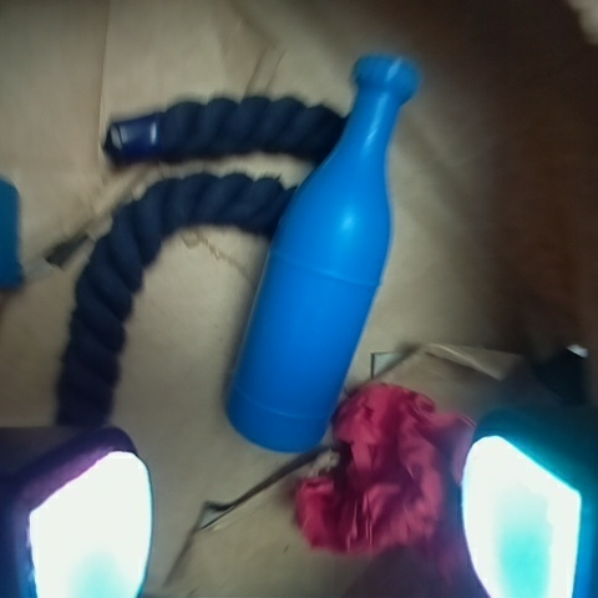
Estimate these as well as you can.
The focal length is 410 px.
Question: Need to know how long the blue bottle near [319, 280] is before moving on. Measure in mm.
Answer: roughly 113 millimeters

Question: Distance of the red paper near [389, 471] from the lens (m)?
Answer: roughly 0.125 meters

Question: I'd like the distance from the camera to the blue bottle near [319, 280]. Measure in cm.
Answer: roughly 10.9 centimeters

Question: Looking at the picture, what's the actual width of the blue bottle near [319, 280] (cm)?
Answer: roughly 3.2 centimeters

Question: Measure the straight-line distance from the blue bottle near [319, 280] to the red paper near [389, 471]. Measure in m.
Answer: roughly 0.064 meters

